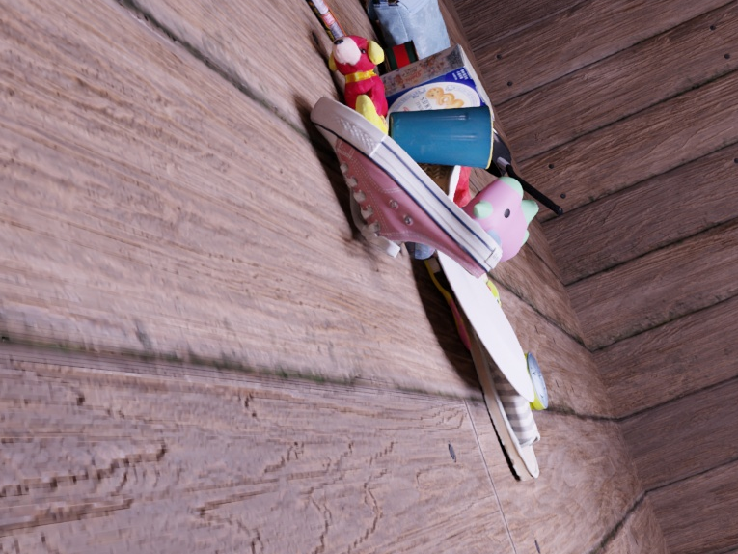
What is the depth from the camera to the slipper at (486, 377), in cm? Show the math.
Edges: (455, 299), (518, 479)
True size across the view: about 25.3 cm
Size in the image = sqrt((518 - 455)^2 + (479 - 299)^2) = 191 px
Focal length: about 890 px
Depth = focal length * true size / size in the image = 890 * 25.3 / 191 = 117.9 cm
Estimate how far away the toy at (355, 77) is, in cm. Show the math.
Edges: (365, 38), (372, 123)
True size across the view: about 10.2 cm
Size in the image = sqrt((372 - 365)^2 + (123 - 38)^2) = 85 px
Depth = focal length * true size / size in the image = 890 * 10.2 / 85 = 106.8 cm
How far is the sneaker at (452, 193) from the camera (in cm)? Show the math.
Edges: (466, 169), (417, 260)
True size across the view: about 12.8 cm
Size in the image = sqrt((466 - 417)^2 + (260 - 169)^2) = 103 px
Depth = focal length * true size / size in the image = 890 * 12.8 / 103 = 110.6 cm
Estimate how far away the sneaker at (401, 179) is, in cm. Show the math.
Edges: (311, 109), (479, 277)
True size across the view: about 23.6 cm
Size in the image = sqrt((479 - 311)^2 + (277 - 109)^2) = 238 px
Depth = focal length * true size / size in the image = 890 * 23.6 / 238 = 88.3 cm
